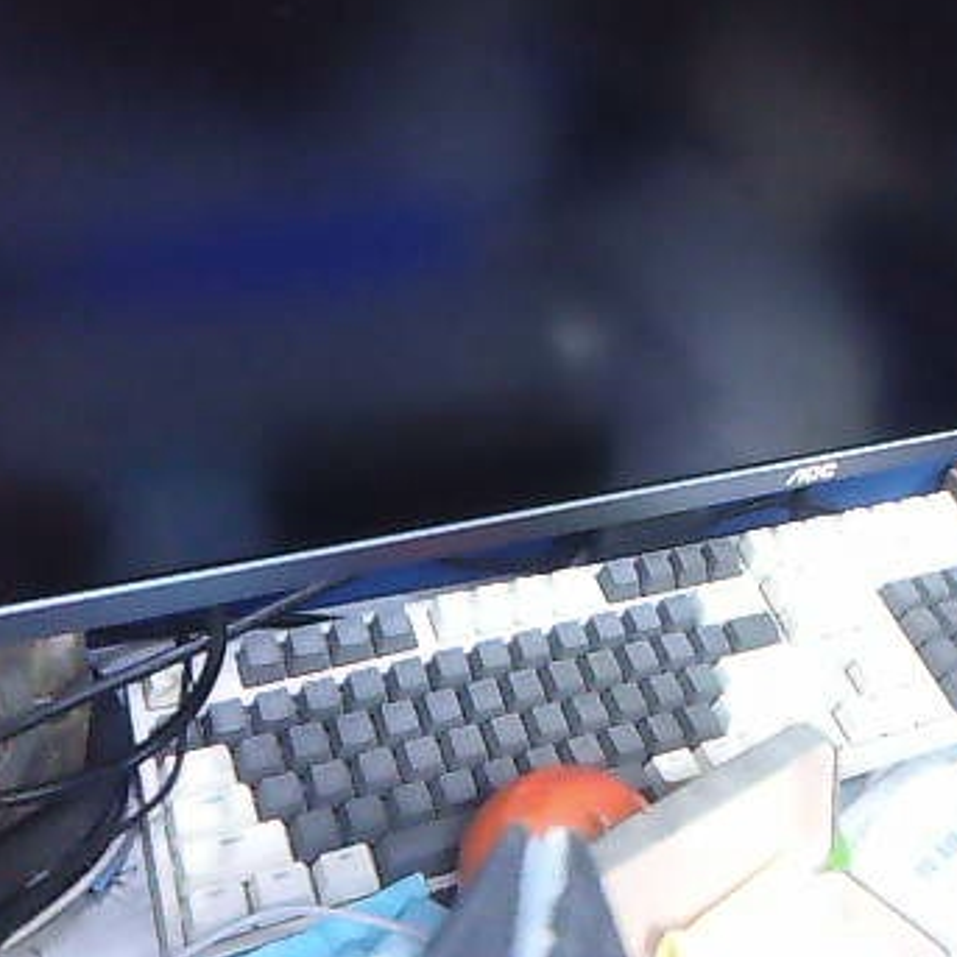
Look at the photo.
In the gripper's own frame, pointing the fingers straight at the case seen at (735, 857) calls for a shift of 3.1cm right and 29.8cm down.
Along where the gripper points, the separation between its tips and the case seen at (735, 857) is 23.9cm.
